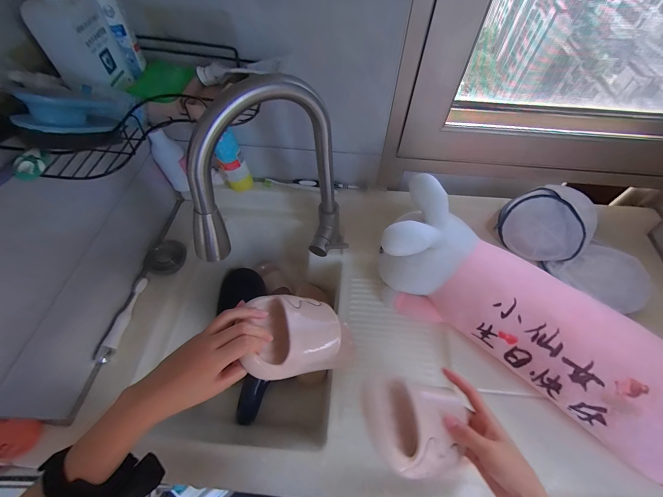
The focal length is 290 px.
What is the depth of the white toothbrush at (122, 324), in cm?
56.7
